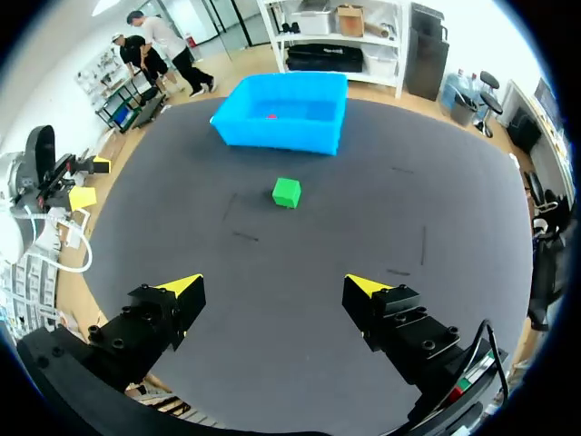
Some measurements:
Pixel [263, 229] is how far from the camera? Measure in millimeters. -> 277 mm
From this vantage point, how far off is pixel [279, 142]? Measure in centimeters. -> 31.2 cm
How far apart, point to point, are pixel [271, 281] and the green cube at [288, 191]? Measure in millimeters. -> 123 mm
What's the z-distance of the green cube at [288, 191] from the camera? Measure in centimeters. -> 26.0 cm
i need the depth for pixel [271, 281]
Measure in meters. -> 0.244 m
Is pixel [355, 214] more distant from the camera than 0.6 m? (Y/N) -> N
